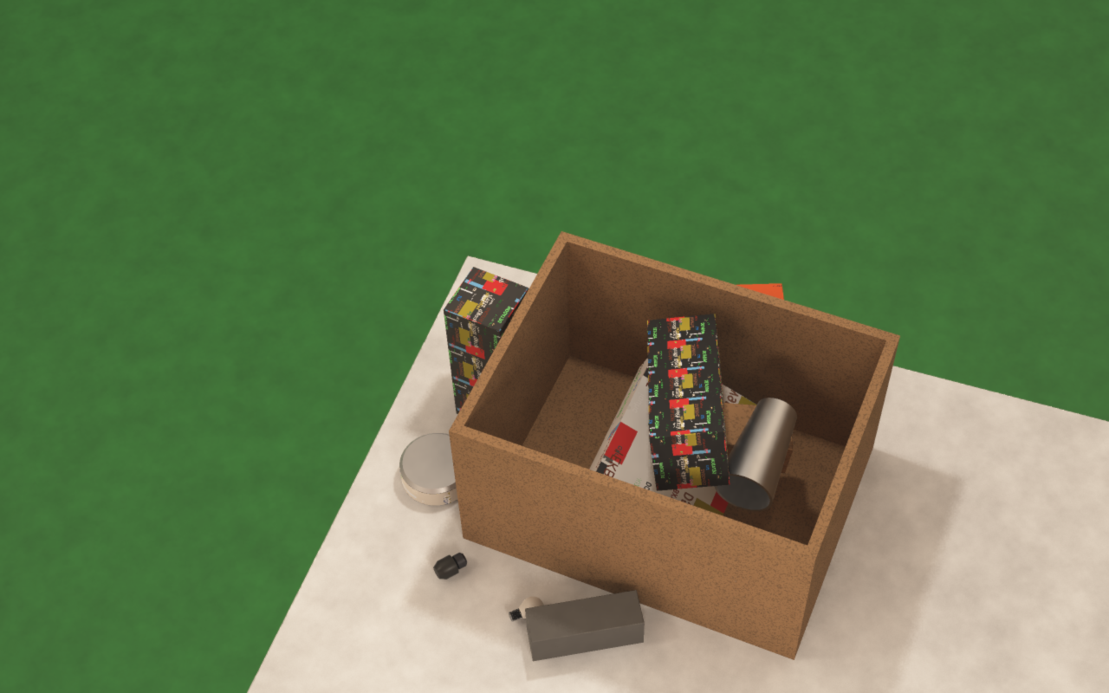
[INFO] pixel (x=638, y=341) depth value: 1.93 meters
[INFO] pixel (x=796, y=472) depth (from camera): 1.90 meters
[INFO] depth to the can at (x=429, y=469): 1.87 meters
